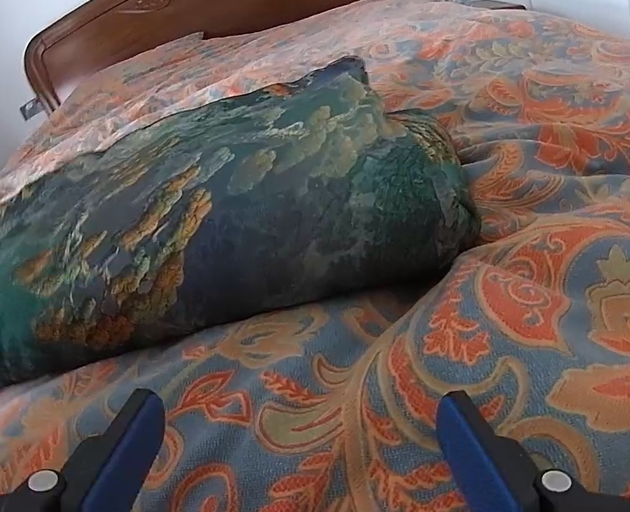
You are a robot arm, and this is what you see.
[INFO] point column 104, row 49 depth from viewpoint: 1.65 meters.
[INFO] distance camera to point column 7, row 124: 1.91 meters.
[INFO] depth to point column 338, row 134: 0.20 meters.
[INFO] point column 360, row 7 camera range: 1.39 meters.
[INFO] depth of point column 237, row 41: 1.46 meters.
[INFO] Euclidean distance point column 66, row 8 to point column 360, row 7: 1.46 meters.
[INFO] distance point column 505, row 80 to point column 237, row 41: 1.39 meters.
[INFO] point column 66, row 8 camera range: 1.61 meters.
